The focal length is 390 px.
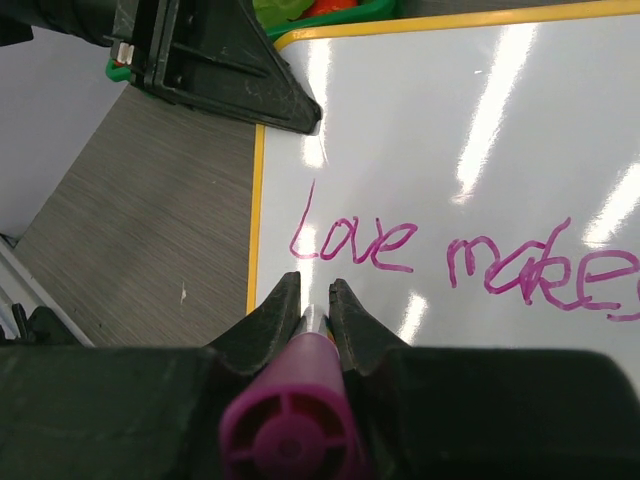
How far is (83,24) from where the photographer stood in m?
0.203

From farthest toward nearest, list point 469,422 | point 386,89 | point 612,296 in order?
1. point 386,89
2. point 612,296
3. point 469,422

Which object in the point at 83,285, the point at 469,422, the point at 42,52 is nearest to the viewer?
the point at 469,422

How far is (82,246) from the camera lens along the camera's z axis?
47.8 cm

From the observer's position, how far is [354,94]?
0.194 m

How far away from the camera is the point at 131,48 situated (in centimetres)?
17.9

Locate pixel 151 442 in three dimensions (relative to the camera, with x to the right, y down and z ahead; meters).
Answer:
(-0.013, 0.016, 0.030)

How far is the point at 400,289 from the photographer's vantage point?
7.28 inches

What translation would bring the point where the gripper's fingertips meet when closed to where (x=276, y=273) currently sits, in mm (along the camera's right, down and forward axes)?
(-23, 1, 73)

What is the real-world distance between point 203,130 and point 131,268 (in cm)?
17.9

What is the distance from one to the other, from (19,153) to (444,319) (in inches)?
24.88

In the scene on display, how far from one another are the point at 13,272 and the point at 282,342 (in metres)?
0.587

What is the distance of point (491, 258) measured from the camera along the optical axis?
0.165 metres

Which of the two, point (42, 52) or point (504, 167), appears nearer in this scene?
point (504, 167)

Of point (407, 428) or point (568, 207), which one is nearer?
point (407, 428)

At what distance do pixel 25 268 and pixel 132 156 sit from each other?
0.676ft

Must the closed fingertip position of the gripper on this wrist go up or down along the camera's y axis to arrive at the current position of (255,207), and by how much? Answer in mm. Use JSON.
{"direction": "up", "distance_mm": 36}

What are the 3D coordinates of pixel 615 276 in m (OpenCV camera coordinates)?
(0.111, 0.014, 0.146)

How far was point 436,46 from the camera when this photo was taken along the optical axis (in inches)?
6.74

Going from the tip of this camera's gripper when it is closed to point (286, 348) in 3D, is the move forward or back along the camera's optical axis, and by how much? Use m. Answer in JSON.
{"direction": "back", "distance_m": 0.069}

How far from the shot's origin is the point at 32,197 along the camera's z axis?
1.930 ft

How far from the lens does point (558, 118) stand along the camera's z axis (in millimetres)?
151

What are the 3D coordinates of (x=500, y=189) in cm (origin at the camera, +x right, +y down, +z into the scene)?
(7.5, -2.1, 16.3)

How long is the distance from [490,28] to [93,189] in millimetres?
509

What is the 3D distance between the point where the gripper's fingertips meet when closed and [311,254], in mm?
61

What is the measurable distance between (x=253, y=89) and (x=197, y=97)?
1.13 inches

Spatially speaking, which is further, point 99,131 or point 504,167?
point 99,131
